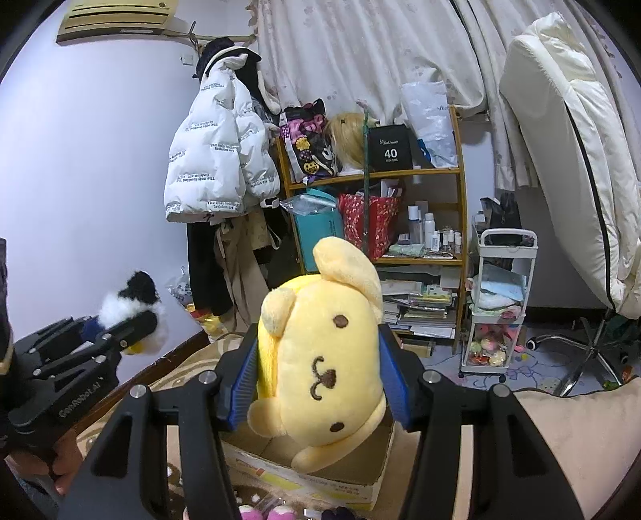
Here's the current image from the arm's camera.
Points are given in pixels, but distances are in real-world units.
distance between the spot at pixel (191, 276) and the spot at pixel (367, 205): 82.3 cm
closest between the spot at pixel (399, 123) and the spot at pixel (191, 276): The spot at pixel (399, 123)
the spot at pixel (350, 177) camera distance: 86.0 cm
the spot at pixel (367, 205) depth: 83.0 cm
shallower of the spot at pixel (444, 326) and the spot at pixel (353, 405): The spot at pixel (353, 405)
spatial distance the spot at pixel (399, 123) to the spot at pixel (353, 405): 96.6 cm
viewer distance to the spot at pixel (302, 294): 10.8 cm
